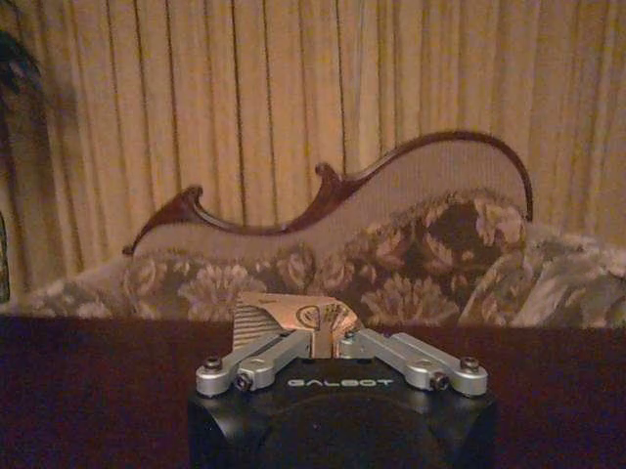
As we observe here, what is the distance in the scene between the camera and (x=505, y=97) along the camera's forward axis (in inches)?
75.50

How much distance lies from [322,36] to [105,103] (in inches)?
49.24

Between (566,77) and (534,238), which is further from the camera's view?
(566,77)

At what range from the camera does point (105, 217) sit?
2.25m

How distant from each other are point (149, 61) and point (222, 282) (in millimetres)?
1413

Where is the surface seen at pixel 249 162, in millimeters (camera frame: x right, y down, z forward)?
(-328, -412, 2111)

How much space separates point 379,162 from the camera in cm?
154.9

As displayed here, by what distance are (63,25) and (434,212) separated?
2203 millimetres

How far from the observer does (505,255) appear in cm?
121.3

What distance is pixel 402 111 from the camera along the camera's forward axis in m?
1.96

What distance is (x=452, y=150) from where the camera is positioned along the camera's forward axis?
4.816ft

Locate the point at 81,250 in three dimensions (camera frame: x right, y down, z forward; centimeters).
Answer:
(-138.3, 8.1, 230.6)

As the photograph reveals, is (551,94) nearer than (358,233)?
No

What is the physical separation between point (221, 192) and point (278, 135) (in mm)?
456

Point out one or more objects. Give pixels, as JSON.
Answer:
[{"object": "tan card scrap", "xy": [293, 314]}]

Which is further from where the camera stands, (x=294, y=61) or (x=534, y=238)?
(x=294, y=61)

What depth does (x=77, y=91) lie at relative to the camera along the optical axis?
2119 millimetres

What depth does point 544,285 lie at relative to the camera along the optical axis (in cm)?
87.6
